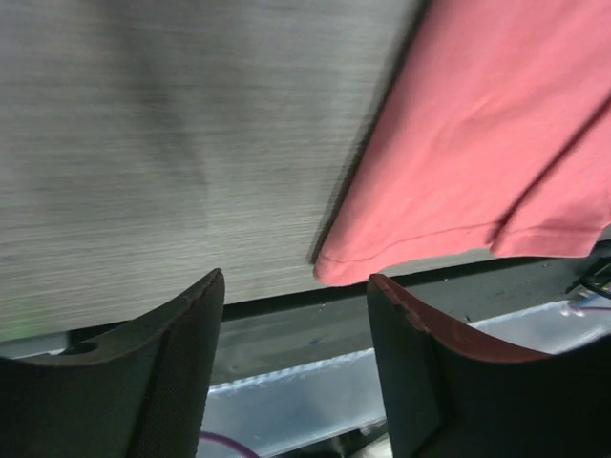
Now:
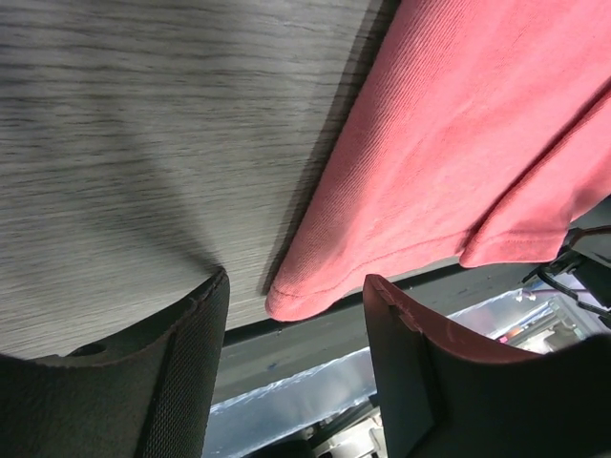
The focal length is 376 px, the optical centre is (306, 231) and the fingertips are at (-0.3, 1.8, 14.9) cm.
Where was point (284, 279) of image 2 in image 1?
[330, 245]
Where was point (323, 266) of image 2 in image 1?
[363, 236]
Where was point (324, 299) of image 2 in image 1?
[363, 268]
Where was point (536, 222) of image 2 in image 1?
[565, 220]
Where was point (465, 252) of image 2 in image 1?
[495, 243]
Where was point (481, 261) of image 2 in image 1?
[511, 252]
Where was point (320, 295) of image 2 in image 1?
[360, 263]
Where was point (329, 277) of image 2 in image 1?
[368, 247]
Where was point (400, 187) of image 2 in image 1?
[430, 170]
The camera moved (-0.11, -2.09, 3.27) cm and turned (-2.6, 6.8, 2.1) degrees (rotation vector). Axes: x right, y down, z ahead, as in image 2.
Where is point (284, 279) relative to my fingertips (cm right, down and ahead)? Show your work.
Match in image 1: (330, 245)
Lens distortion: small
Corrected for the turn = (330, 245) rotated by (2.6, -6.8, -2.1) degrees = (286, 228)
Disparity in y = 228 - 279 = -51 px
Pixels from centre = 228 - 231 = -3 px
Depth = (focal length × move down - pixels from centre × move ahead) / disparity = (376 × (-2.09) - (-3) × 3.27) / (-51) = (-785.84 - (-9.81)) / (-51) = -776.03 / (-51) = 15.2 cm
Right of the camera = (x - centre x) × depth / focal length = (284 - 306) × 15.2 / 376 = -0.9 cm
Down from the camera = (y - centre y) × depth / focal length = (279 - 231) × 15.2 / 376 = 1.9 cm
From the fingertips = (right, down, depth) - fingertips = (-0.9, 1.9, 15.2) - (-0.3, 1.8, 14.9) = (-0.6, 0.1, 0.3) cm
Would the fingertips close on that exact spot? yes
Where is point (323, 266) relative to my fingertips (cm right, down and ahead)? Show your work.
Match in image 1: (363, 236)
Lens distortion: small
Corrected for the turn = (363, 236) rotated by (2.6, -6.8, -2.1) degrees = (318, 218)
Disparity in y = 218 - 266 = -48 px
Pixels from centre = 218 - 231 = -13 px
Depth = (focal length × move down - pixels from centre × move ahead) / disparity = (376 × (-2.09) - (-13) × 3.27) / (-48) = (-785.84 - (-42.51)) / (-48) = -743.33 / (-48) = 15.5 cm
Right of the camera = (x - centre x) × depth / focal length = (323 - 306) × 15.5 / 376 = 0.7 cm
Down from the camera = (y - centre y) × depth / focal length = (266 - 231) × 15.5 / 376 = 1.4 cm
From the fingertips = (right, down, depth) - fingertips = (0.7, 1.4, 15.5) - (-0.3, 1.8, 14.9) = (1.0, -0.4, 0.6) cm
Would the fingertips close on that exact spot? maybe
